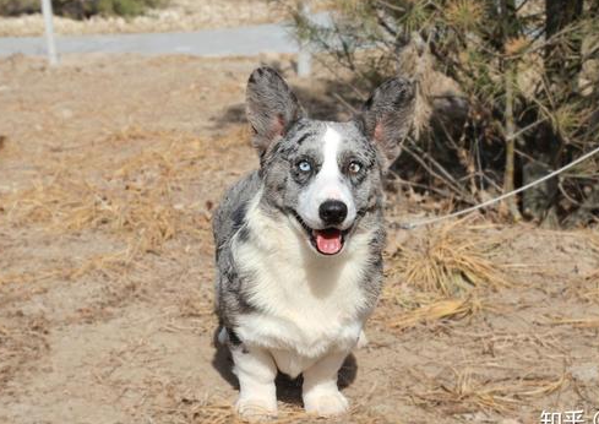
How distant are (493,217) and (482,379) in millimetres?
2183

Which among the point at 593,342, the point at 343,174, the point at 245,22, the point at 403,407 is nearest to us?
the point at 343,174

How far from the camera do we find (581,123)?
534 cm

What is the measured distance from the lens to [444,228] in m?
5.35

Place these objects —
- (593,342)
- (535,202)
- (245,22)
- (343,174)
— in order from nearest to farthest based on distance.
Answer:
(343,174) → (593,342) → (535,202) → (245,22)

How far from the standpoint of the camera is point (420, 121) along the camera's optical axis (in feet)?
17.5

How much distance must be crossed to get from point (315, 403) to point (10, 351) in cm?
155

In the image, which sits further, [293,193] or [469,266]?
[469,266]

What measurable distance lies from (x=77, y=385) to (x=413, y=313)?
5.88 ft

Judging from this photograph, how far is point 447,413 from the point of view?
356cm

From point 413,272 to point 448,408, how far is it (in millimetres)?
1466

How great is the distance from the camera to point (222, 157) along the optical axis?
687 centimetres

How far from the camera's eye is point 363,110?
3343 millimetres

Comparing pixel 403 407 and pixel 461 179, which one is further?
pixel 461 179

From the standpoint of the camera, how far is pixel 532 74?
534 centimetres

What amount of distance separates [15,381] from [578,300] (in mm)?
2985

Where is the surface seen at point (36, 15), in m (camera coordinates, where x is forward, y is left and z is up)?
(17.16, 5.32, 3.97)

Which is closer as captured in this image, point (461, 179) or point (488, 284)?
point (488, 284)

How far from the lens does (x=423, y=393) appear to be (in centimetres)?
371

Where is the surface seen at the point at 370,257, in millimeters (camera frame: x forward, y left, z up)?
(3309, -277, -179)

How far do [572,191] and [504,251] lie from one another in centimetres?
129

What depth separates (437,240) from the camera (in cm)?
516

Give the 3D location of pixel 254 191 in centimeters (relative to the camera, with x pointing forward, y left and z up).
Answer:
(356, 19, 8)
